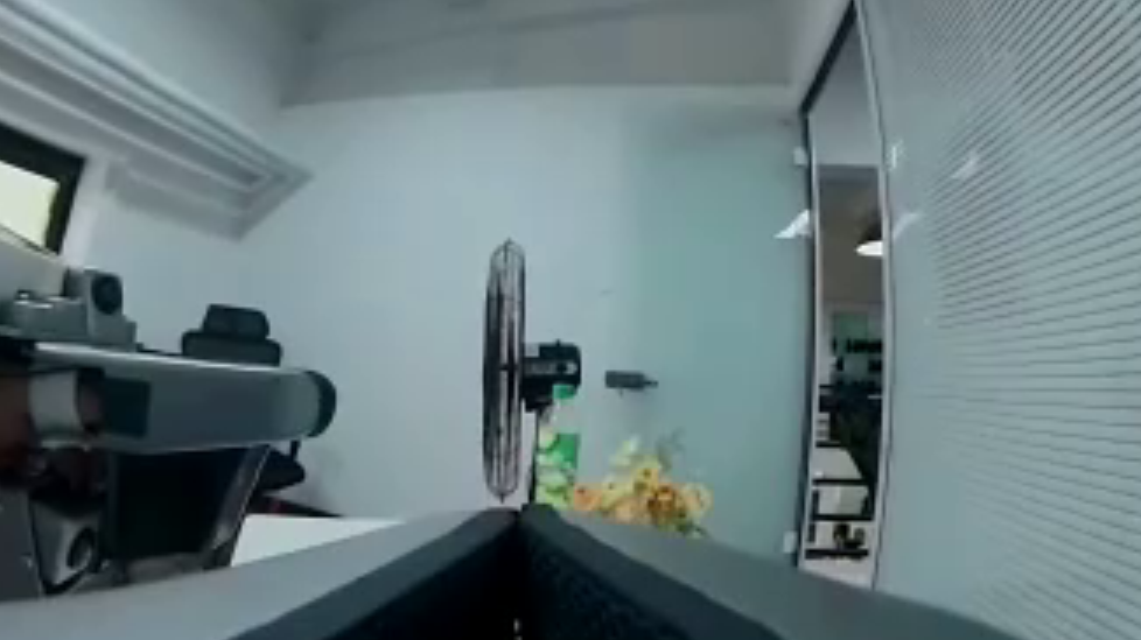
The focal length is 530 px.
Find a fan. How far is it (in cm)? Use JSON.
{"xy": [523, 379], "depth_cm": 152.8}
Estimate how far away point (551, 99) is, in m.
2.763
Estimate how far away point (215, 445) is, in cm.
15.7
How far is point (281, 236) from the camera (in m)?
3.021
